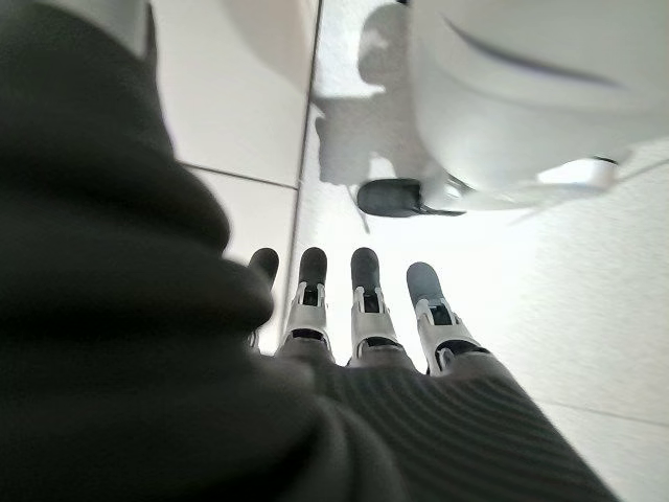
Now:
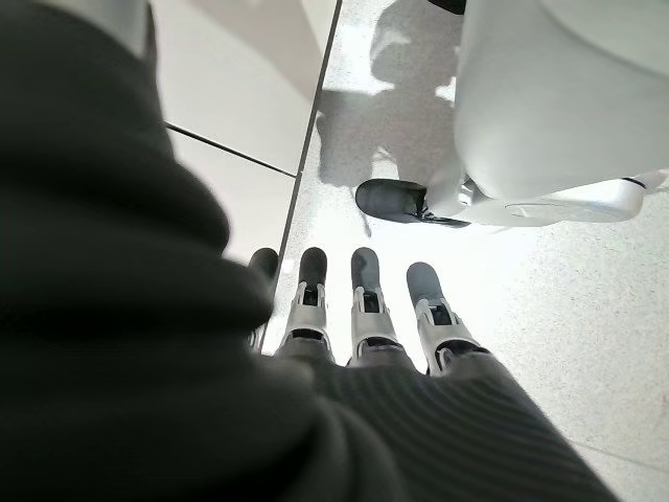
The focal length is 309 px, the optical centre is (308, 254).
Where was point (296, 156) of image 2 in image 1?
[295, 167]
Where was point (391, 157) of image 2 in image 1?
[386, 156]
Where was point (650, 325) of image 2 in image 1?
[660, 289]
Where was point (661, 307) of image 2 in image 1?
[668, 271]
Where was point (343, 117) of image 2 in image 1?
[337, 123]
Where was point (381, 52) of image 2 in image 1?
[364, 58]
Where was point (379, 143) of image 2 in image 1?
[374, 144]
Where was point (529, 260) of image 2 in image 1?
[532, 239]
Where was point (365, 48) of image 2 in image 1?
[349, 56]
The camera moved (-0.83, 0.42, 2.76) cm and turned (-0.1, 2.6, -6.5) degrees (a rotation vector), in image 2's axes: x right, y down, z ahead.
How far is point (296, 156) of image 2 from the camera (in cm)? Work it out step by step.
Same point in image 1: (295, 167)
Lens distortion: small
With the camera's turn undone = (295, 167) rotated by (0.1, -2.6, 6.5) degrees = (291, 165)
Disparity in y = 165 - 156 = 9 px, too small to triangulate
Depth by eye: about 43.5 cm
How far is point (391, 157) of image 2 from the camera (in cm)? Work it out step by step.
Same point in image 1: (386, 156)
Lens distortion: small
With the camera's turn undone = (386, 156) rotated by (0.1, -2.6, 6.5) degrees = (382, 165)
Disparity in x = 382 - 391 = -9 px, too small to triangulate
Depth by eye: about 52.5 cm
